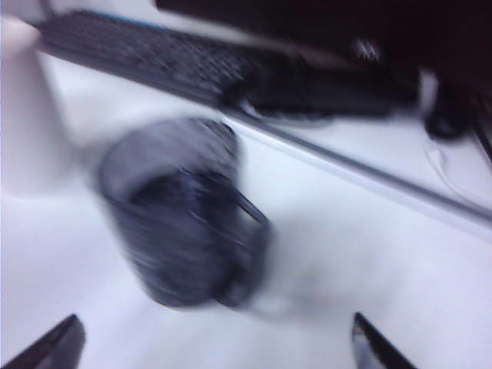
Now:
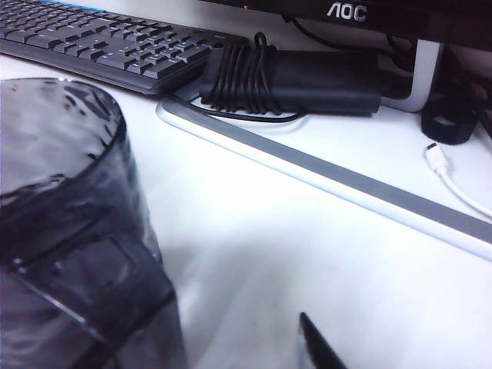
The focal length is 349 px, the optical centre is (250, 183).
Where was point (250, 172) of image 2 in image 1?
[294, 166]
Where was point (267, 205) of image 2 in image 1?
[308, 190]
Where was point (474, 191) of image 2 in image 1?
[461, 182]
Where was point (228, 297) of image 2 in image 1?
[285, 248]
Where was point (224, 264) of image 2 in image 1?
[281, 228]
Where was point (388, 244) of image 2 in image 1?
[393, 218]
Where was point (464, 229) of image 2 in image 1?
[448, 209]
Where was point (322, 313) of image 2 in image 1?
[346, 259]
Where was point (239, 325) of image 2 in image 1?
[293, 264]
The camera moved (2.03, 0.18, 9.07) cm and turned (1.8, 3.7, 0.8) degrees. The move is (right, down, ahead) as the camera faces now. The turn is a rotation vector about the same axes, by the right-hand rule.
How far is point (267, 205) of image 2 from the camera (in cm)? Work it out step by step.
Same point in image 1: (308, 190)
Lens distortion: small
Without the rotation = (308, 190) rotated by (-1.8, -3.7, -0.8) degrees = (285, 200)
Disparity in x = 285 - 267 = 18 px
Pixels from centre = 285 - 250 = 35 px
Depth = (focal length * move right - pixels from centre * move ahead) / disparity = (349 * 2.03 - 35 * 9.07) / 18 = (708.47 - 317.45) / 18 = 391.02 / 18 = 21.7 cm
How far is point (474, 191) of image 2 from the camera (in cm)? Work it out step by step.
Same point in image 1: (461, 182)
Lens distortion: small
Without the rotation = (461, 182) rotated by (-1.8, -3.7, -0.8) degrees = (431, 190)
Disparity in x = 431 - 474 = -43 px
Pixels from centre = 431 - 250 = 181 px
Depth = (focal length * move right - pixels from centre * move ahead) / disparity = (349 * 2.03 - 181 * 9.07) / (-43) = (708.47 - 1641.67) / (-43) = -933.2 / (-43) = 21.7 cm
